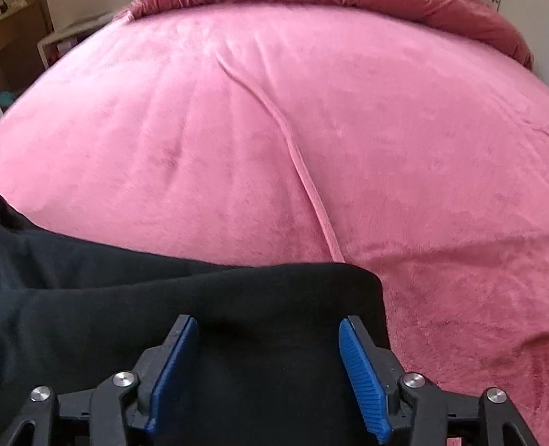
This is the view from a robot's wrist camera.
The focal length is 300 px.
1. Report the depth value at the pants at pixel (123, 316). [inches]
4.7 inches.
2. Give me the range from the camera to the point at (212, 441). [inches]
3.6 inches.
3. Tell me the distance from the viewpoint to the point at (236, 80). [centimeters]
29.8 centimeters.
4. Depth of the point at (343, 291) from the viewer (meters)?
0.126 meters.
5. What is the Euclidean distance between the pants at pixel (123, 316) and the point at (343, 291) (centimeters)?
10.0 centimeters.
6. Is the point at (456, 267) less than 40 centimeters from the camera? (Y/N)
Y.
